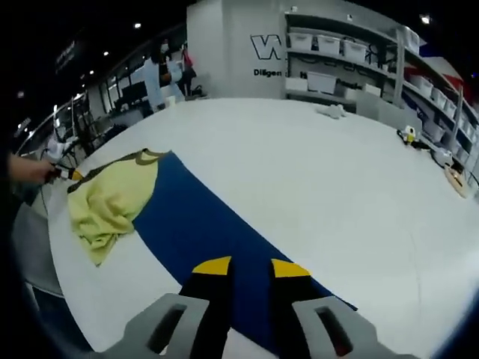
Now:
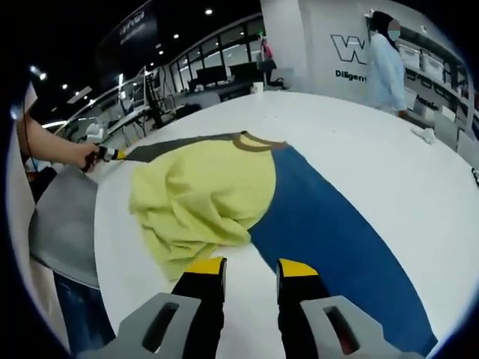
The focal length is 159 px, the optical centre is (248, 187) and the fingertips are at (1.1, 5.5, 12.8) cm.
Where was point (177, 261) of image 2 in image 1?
[96, 249]
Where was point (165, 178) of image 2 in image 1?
[86, 198]
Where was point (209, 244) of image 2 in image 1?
[112, 234]
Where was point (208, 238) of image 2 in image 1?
[110, 231]
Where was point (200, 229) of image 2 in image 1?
[106, 226]
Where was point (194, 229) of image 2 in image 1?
[102, 227]
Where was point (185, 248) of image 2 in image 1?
[100, 240]
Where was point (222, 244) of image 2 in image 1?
[119, 233]
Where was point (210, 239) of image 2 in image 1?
[111, 231]
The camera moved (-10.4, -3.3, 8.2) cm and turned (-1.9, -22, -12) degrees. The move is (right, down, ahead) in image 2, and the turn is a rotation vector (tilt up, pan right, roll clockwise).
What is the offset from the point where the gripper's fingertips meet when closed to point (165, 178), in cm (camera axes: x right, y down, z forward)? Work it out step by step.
Match in image 1: (86, 198)
Lens distortion: too large to triangulate
Depth by eye ≈ 22.6 cm
Right of the camera ≈ -13.0 cm
Down from the camera ≈ -1.4 cm
From the fingertips = (right, down, depth) − fingertips = (-13.0, -1.4, 22.6) − (1.1, 5.5, 12.8) = (-14.1, -6.9, 9.8) cm
Would the fingertips close on that exact spot? no
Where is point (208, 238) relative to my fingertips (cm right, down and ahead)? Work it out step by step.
Match in image 1: (110, 231)
Lens distortion: large, but it has little effect on this depth
With the camera's turn undone = (110, 231) rotated by (1.9, 22, 12) degrees = (190, 199)
Disparity in y = 199 − 238 = -39 px
Pixels from centre = 199 − 187 = 12 px
Depth = (focal length × move down − pixels from centre × move ahead) ÷ disparity = (159 × (-3.3) − 12 × 8.2) ÷ (-39) = (-524.7 − 98.4) ÷ (-39) = -623.1 ÷ (-39) = 16.0 cm
Right of the camera ≈ -4.3 cm
Down from the camera ≈ 5.6 cm
From the fingertips = (right, down, depth) − fingertips = (-4.3, 5.6, 16.0) − (1.1, 5.5, 12.8) = (-5.4, 0.1, 3.2) cm
Would the fingertips close on that exact spot? no
